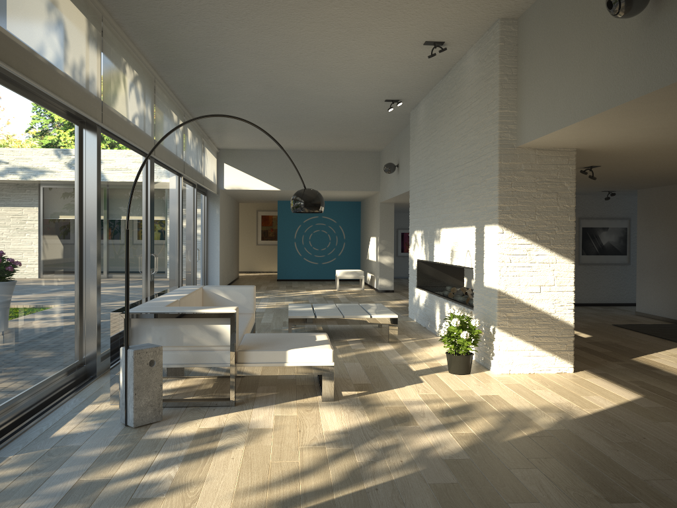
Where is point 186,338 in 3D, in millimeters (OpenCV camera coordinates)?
(-1055, 643, 4075)

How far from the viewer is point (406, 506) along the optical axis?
253 cm

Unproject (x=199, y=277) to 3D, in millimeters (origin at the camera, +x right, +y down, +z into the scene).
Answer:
(-2777, 622, 11754)

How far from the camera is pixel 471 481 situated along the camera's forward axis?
110 inches

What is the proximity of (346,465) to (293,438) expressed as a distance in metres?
0.50

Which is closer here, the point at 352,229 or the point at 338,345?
the point at 338,345

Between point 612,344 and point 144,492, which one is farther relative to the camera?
point 612,344

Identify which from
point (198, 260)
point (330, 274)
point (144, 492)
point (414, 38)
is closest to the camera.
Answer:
point (144, 492)

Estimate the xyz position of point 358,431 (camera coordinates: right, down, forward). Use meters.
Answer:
(0.12, 1.11, 3.52)

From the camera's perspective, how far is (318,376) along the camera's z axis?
4.75m

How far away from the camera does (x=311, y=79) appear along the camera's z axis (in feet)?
22.8

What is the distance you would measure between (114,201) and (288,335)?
2.13m

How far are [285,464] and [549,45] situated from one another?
11.5ft

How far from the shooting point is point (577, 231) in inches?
405

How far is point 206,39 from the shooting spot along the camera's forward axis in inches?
220

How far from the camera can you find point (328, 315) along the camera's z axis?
21.3ft

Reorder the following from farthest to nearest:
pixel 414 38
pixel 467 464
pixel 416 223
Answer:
pixel 416 223
pixel 414 38
pixel 467 464

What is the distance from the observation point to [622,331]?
7.45 m

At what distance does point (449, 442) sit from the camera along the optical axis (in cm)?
333

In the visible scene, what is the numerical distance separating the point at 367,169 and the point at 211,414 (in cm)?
938

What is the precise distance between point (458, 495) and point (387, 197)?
30.5 ft

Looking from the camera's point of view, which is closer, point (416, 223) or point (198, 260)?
point (416, 223)

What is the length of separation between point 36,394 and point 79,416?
38 centimetres
